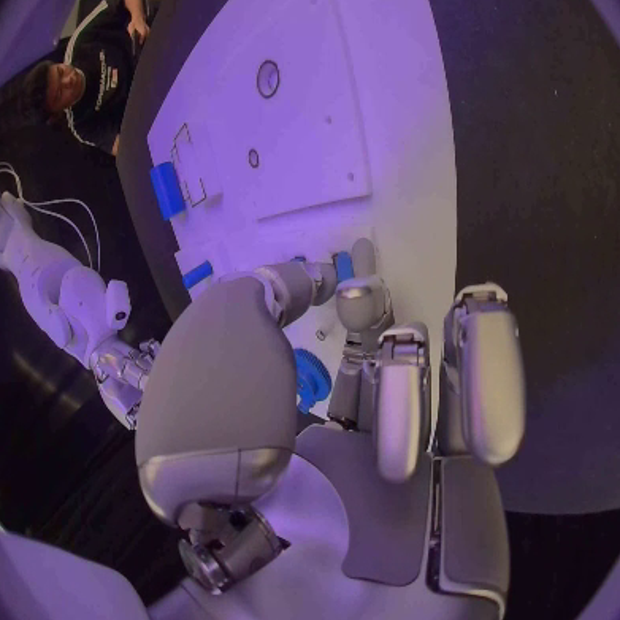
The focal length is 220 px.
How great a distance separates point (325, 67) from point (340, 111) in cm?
2.5

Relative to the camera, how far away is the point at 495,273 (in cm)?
10.3

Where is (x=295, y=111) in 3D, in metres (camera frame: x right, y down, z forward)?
(-0.010, -0.103, 0.119)

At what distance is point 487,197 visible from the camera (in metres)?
0.089

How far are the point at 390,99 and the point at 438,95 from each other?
0.086 feet

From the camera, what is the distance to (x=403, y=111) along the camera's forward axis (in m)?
0.093

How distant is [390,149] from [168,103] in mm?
274

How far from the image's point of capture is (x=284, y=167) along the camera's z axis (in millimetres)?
142

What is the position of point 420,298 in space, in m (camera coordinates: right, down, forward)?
(0.075, -0.006, 0.136)

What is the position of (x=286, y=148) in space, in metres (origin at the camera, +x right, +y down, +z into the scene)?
(-0.017, -0.090, 0.135)

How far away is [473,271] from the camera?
0.110 metres

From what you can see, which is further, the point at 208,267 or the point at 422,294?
the point at 208,267

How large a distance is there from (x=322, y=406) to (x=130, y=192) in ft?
1.879

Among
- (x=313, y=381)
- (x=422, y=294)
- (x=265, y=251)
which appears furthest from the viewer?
(x=313, y=381)

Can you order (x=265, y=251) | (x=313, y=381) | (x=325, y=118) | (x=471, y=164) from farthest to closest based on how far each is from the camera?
(x=313, y=381) > (x=265, y=251) > (x=325, y=118) > (x=471, y=164)

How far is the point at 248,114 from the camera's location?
13.9 centimetres

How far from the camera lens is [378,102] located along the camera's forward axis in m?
0.097

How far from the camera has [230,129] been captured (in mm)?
155

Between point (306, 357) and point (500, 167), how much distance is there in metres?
0.205

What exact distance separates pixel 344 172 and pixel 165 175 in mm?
238

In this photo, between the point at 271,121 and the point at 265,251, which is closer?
the point at 271,121

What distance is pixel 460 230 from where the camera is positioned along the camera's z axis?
105 millimetres

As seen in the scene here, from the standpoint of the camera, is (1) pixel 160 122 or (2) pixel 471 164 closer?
(2) pixel 471 164
